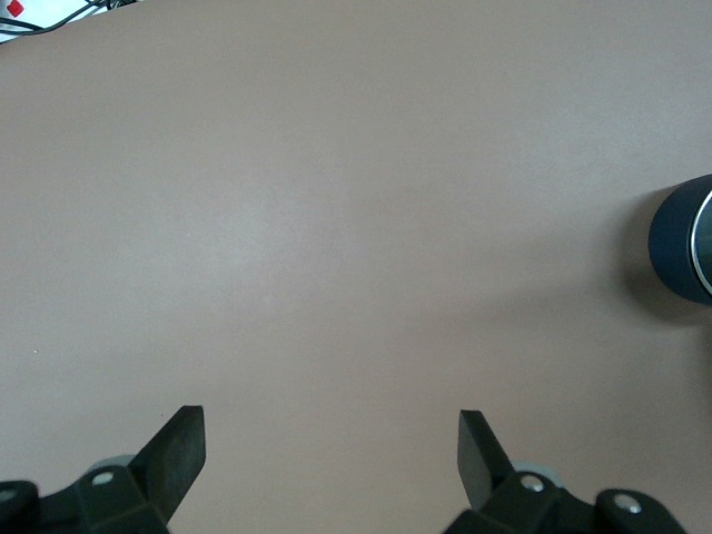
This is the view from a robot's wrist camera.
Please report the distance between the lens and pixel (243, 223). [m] 0.575 meters
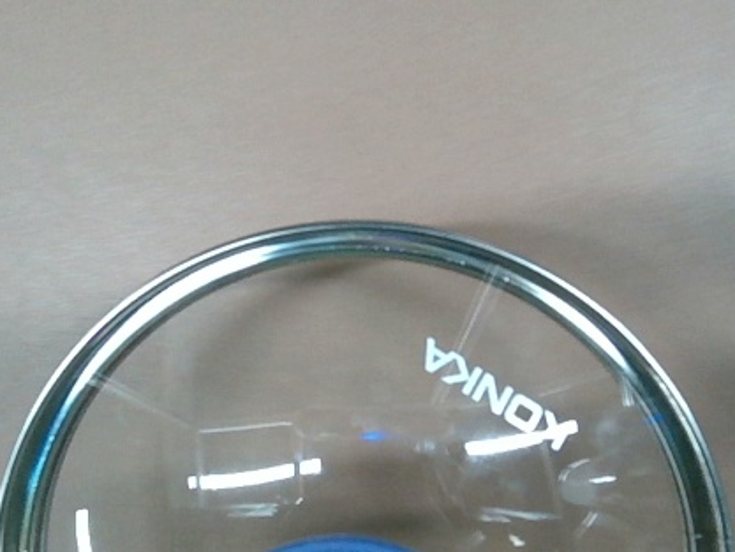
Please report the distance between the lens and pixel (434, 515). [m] 0.211 meters
